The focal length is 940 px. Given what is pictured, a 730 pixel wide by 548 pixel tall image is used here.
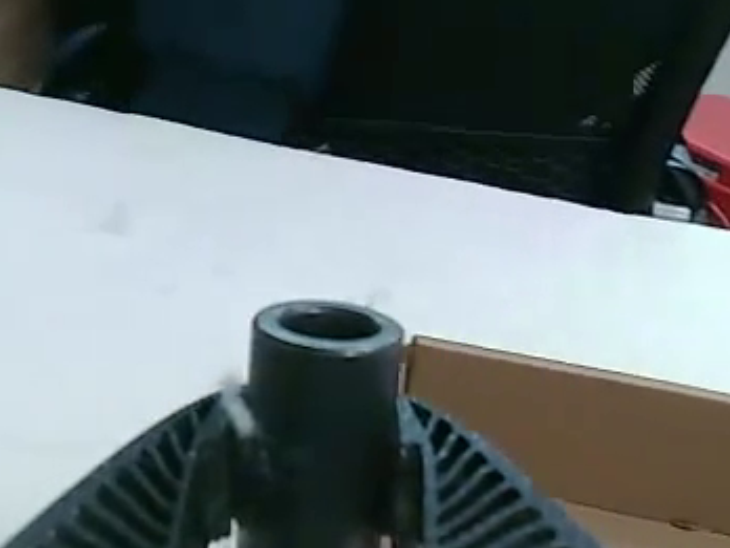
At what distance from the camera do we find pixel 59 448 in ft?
0.92

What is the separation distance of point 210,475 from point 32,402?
195 mm

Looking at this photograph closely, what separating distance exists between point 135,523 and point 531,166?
611mm

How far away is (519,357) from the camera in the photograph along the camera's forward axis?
26.6cm

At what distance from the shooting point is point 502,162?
0.68 meters

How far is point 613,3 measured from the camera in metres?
0.58

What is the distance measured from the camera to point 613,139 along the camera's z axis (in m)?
0.68

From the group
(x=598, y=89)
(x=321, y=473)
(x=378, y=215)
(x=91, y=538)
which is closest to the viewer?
(x=91, y=538)

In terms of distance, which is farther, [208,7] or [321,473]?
[208,7]

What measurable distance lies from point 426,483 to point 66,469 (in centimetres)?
19.1

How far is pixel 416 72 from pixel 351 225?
0.23 meters

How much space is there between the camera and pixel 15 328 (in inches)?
12.58

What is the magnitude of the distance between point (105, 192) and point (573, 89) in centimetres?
35.5

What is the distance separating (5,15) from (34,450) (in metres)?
1.17

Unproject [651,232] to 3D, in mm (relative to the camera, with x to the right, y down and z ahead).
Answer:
(132, -19, 439)

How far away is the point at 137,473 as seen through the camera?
0.363 ft

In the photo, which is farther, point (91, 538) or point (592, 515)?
point (592, 515)

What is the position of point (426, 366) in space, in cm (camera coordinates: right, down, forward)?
(1.7, 2.6, 26.7)

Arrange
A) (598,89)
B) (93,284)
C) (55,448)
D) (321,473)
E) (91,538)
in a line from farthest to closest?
1. (598,89)
2. (93,284)
3. (55,448)
4. (321,473)
5. (91,538)

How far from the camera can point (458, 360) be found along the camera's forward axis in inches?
10.45

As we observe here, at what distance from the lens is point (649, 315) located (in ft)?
1.25

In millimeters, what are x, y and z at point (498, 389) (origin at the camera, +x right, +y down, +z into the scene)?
(38, 33, 269)

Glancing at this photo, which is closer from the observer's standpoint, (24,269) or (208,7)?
(24,269)
